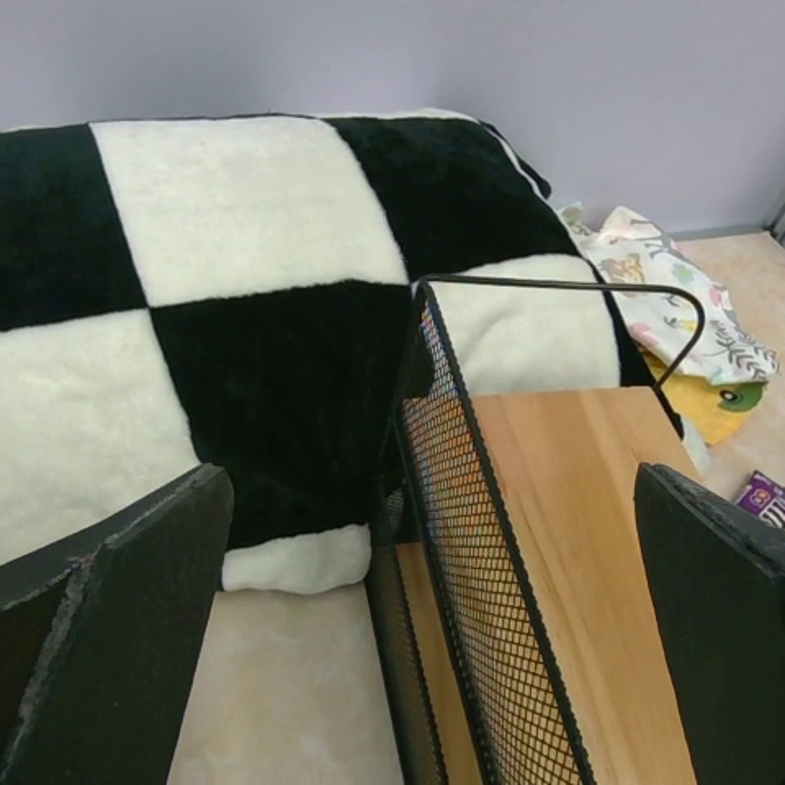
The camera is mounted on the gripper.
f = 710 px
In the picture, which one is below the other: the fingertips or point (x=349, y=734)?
In the picture, point (x=349, y=734) is below the fingertips.
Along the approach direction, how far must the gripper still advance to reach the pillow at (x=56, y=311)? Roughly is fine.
Around 16 cm to go.
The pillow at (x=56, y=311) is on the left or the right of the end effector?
My answer: left.
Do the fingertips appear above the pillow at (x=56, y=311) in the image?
No.
